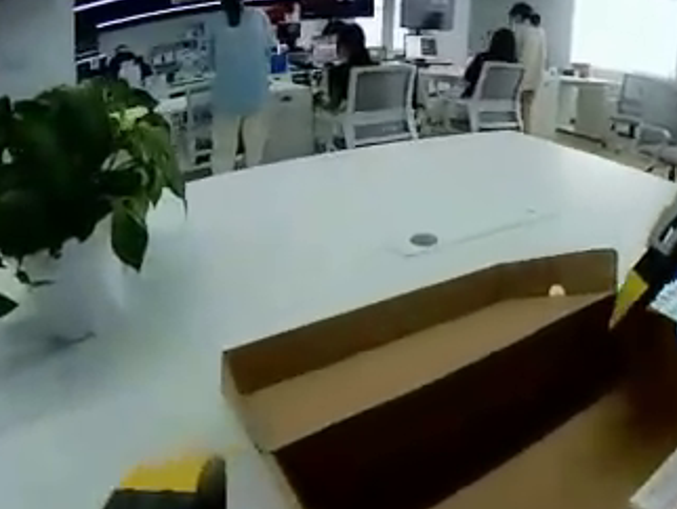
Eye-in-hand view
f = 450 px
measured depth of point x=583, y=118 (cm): 400
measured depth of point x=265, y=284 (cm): 56
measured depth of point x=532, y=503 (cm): 24
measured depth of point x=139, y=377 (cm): 42
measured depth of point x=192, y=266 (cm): 63
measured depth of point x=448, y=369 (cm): 26
